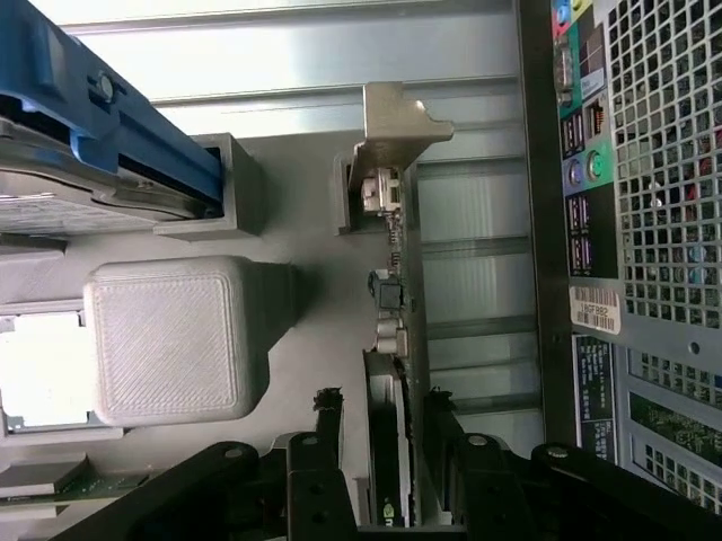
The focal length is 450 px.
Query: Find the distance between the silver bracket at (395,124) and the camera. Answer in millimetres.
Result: 94 mm.
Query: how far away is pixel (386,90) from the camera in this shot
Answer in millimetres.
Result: Approximately 93 mm.
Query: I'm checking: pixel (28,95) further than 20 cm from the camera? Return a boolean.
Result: False
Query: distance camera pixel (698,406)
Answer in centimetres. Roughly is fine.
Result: It's about 15 cm away.
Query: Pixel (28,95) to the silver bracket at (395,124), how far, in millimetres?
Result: Close to 64 mm.
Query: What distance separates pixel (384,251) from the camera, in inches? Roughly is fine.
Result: I'd say 9 in.
